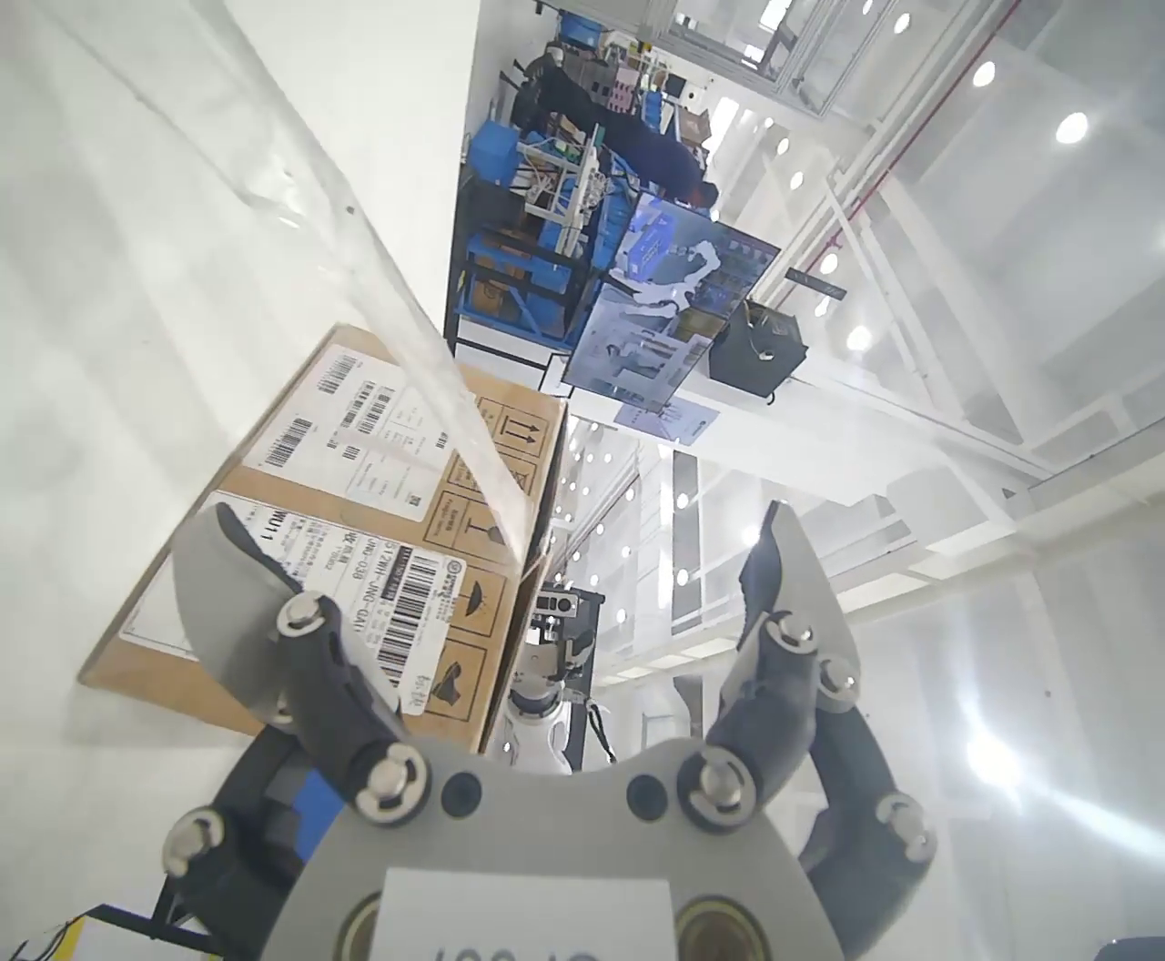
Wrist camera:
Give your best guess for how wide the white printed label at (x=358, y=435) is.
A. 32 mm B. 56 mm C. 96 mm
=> C. 96 mm
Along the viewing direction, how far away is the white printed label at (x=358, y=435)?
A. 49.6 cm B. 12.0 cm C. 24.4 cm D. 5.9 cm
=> C. 24.4 cm
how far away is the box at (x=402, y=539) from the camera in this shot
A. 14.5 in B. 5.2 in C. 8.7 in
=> C. 8.7 in
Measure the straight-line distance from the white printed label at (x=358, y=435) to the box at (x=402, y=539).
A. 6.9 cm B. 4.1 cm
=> A. 6.9 cm
